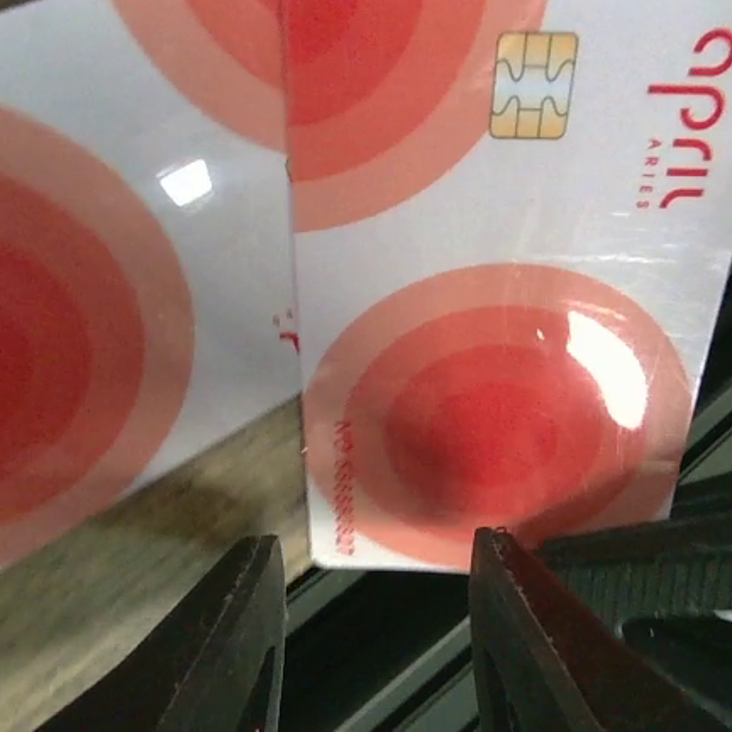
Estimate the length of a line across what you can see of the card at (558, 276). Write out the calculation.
Physical span ≈ 5.5 cm
Opposite edges: (297, 276), (726, 276)
Span in the image = 726 - 297 = 429 px
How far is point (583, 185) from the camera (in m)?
0.08
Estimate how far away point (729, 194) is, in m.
0.08
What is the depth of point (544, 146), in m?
0.08
